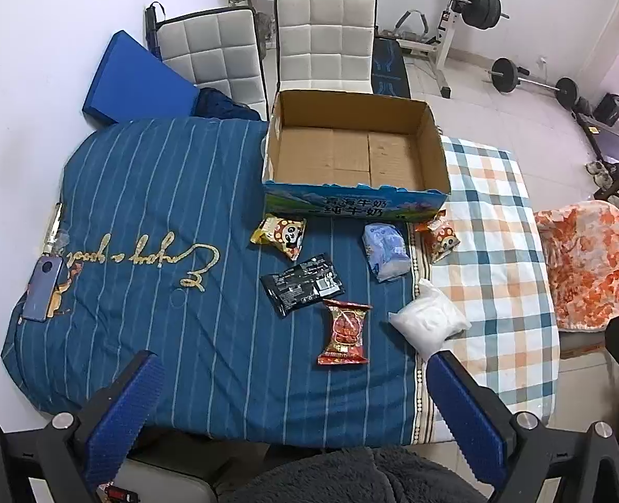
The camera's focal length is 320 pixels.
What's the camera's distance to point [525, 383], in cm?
49.6 cm

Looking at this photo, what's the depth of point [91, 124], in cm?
69.2 cm

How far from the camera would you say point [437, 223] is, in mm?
579 mm

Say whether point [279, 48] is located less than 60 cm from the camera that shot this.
no

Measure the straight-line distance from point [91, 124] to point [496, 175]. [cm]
110.6 cm

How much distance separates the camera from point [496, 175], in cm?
68.9 cm

